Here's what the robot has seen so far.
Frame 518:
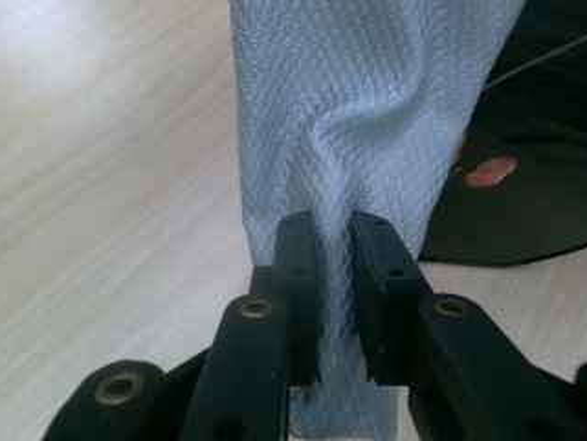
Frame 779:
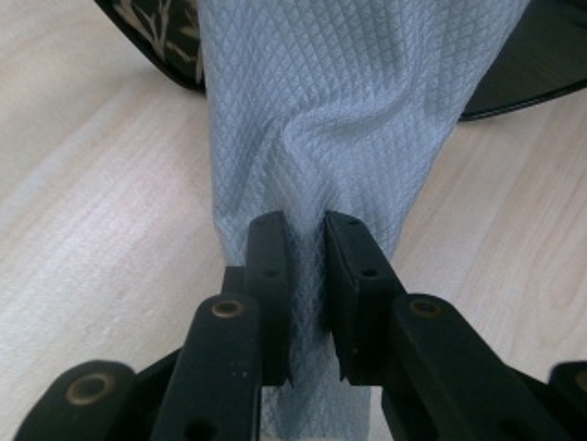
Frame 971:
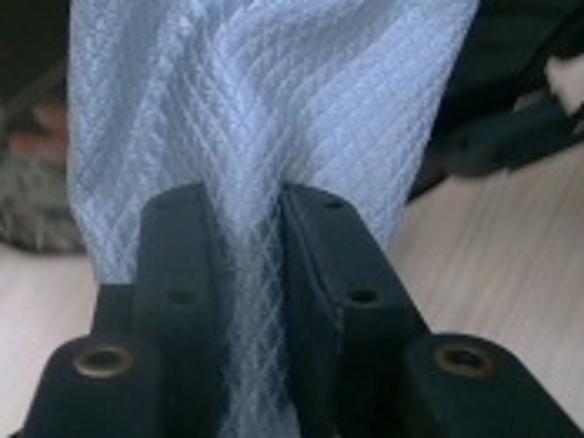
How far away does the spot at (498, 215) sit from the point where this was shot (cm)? roughly 31.8 cm
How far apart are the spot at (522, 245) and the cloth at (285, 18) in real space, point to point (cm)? roughly 24.2 cm
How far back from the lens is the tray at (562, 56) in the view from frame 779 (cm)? roughly 12.4 cm
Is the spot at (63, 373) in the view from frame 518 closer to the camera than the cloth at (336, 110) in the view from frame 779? no
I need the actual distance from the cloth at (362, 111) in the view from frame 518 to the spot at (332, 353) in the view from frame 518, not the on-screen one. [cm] roughly 6.4 cm
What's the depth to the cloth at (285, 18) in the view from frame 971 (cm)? roughly 9.6 cm
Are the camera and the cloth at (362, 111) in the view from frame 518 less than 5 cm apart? no
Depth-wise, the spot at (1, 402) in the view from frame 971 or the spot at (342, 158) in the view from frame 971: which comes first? the spot at (342, 158) in the view from frame 971
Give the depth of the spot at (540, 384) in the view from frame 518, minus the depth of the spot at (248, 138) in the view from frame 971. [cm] -4.2 cm
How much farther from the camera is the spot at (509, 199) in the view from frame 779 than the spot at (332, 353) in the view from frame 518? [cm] 5.1 cm
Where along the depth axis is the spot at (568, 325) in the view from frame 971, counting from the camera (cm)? roughly 31.0 cm
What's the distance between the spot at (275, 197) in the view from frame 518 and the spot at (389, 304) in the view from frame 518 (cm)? roughly 5.7 cm
